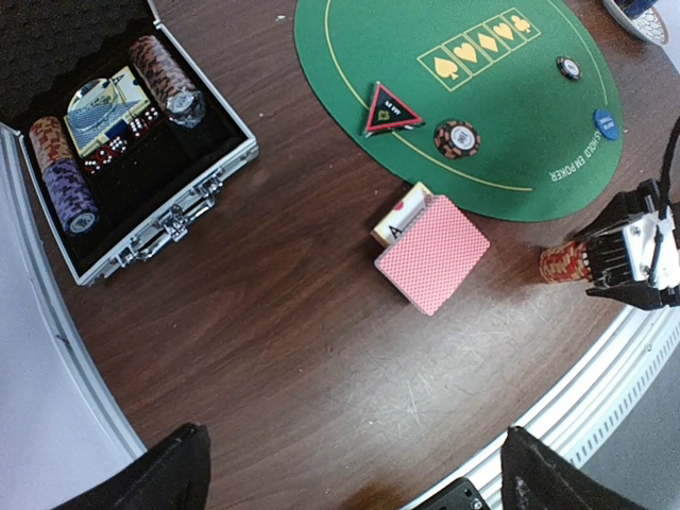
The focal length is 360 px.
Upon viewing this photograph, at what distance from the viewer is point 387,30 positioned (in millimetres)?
359

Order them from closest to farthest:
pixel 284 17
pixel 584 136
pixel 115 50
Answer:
pixel 115 50, pixel 284 17, pixel 584 136

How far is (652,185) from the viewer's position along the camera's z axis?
0.206 m

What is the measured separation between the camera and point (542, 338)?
0.343 meters

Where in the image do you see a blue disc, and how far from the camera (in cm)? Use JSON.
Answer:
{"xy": [605, 123], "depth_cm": 38.6}

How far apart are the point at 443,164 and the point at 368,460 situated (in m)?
0.303

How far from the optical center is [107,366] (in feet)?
0.938

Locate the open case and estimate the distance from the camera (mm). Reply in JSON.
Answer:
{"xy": [159, 202], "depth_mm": 276}

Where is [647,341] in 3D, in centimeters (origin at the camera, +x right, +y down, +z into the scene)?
(40.5, 10.3, 36.1)

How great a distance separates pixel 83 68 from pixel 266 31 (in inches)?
8.35

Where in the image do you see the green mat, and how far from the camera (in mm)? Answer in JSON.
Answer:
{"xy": [478, 96], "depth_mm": 363}

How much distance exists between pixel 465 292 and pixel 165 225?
0.286 meters

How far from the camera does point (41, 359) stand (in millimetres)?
290

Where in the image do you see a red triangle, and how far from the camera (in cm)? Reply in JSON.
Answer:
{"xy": [387, 109], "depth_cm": 33.4}

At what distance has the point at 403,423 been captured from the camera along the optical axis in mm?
315

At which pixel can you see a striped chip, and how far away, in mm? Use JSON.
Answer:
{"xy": [456, 137], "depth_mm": 337}

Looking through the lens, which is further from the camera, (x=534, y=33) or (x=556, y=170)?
(x=534, y=33)

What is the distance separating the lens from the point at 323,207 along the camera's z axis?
32.8 cm

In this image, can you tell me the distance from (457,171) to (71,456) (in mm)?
525

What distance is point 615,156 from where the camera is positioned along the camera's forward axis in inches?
15.22

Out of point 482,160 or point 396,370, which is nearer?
point 396,370

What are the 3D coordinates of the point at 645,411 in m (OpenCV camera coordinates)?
(0.411, 0.202, 0.349)
